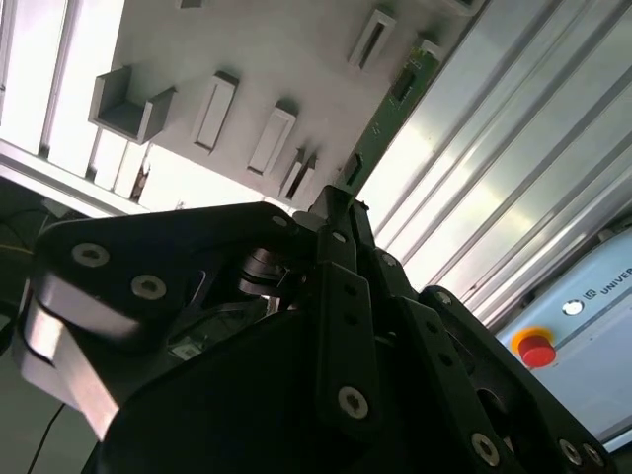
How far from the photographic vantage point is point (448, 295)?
0.125 m

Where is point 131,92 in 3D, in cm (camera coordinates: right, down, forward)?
(-13.7, -10.6, 29.0)

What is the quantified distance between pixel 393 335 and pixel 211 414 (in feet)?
0.173

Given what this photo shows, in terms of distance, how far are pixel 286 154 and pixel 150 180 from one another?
4.83 inches

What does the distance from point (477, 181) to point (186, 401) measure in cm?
30.9

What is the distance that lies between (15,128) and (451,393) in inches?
14.95

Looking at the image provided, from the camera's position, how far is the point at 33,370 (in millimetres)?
81

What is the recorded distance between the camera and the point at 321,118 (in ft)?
0.962

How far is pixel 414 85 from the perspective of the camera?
16.5 cm

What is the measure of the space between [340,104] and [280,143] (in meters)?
0.052

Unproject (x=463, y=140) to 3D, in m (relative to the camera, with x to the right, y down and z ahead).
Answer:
(0.116, -0.073, 0.303)

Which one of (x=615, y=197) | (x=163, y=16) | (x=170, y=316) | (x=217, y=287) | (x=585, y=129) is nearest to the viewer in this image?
(x=170, y=316)

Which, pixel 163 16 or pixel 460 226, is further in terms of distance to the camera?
pixel 460 226

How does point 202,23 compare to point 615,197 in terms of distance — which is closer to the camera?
point 202,23

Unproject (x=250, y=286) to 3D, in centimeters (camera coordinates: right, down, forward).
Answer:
(-1.8, 1.5, 11.2)

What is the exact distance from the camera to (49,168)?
33.2 centimetres

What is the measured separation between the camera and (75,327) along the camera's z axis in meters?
0.071

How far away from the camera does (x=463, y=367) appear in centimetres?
8.6

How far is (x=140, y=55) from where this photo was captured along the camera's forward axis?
0.903 ft

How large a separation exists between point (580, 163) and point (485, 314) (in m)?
0.167

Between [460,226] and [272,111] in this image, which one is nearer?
[272,111]

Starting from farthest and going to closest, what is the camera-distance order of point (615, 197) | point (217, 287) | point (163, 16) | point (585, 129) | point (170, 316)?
point (615, 197)
point (585, 129)
point (163, 16)
point (217, 287)
point (170, 316)

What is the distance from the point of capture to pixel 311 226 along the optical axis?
136 millimetres
